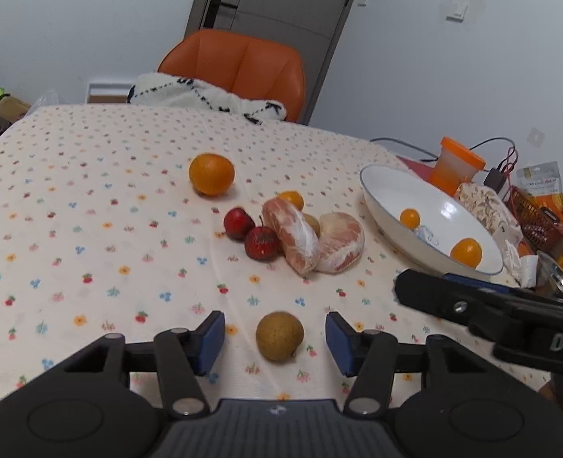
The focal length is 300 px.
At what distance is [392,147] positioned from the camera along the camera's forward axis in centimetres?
124.7

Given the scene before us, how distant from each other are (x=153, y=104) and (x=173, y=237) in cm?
69.3

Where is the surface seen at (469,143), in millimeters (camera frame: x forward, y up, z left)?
(894, 314, -673)

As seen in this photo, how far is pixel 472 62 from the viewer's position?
0.825 meters

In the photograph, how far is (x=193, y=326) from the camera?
15.9 cm

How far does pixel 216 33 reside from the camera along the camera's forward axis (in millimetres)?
840

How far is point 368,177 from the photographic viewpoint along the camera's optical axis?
13.76 inches

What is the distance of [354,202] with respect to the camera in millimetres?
355

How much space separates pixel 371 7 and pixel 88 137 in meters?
1.670

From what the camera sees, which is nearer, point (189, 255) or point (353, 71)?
point (189, 255)

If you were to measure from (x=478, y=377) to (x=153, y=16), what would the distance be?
5.758 feet

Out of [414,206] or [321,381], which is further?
[414,206]

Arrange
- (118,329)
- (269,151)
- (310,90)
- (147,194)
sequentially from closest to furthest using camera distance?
1. (118,329)
2. (147,194)
3. (269,151)
4. (310,90)

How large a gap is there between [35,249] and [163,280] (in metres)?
0.100

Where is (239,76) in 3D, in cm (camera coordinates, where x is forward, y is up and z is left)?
(89.2, 50.4, 13.7)

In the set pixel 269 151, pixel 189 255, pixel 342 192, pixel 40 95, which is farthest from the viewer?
pixel 40 95

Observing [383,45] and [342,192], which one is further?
[383,45]

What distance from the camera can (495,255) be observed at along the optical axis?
30.0 centimetres

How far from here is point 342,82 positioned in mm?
1555

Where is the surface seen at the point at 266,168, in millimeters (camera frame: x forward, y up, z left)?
(356, 73, 18)

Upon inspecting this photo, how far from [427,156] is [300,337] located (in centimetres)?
113.9

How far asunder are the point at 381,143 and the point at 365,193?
3.751 ft

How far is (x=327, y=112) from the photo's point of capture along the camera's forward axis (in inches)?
67.23
